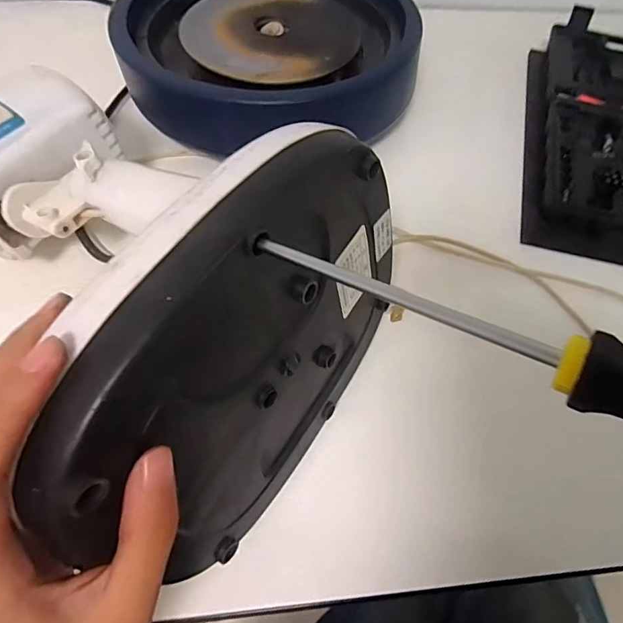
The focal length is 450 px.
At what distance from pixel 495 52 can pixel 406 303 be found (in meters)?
0.614

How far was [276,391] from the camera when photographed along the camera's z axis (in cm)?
23.2

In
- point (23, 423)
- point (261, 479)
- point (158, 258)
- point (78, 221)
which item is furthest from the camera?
point (78, 221)

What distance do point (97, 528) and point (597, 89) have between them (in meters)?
0.607

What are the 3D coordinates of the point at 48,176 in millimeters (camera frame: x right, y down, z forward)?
(-194, -102, 355)

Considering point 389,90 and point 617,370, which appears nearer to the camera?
point 617,370

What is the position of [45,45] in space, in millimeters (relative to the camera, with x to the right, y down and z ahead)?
(-333, -339, 590)

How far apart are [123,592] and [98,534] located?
0.069ft

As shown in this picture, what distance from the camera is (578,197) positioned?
0.386m

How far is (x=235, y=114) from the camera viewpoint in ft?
1.288

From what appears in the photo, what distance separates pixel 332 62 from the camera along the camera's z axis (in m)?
0.428

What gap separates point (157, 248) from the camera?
16.2 cm

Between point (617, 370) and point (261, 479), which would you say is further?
point (261, 479)

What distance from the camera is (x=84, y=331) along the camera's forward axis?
152 millimetres

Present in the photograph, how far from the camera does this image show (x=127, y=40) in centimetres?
41.8

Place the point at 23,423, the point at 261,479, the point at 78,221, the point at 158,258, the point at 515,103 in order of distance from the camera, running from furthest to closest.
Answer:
the point at 515,103, the point at 78,221, the point at 261,479, the point at 158,258, the point at 23,423

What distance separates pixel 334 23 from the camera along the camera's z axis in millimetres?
464

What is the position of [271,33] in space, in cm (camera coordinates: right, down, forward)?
(-4.0, -28.9, 45.7)

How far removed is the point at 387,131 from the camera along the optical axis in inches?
17.86

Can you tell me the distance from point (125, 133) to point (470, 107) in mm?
470

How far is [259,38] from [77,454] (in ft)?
1.428

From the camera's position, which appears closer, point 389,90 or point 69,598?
point 69,598

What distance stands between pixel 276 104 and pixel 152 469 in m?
0.333
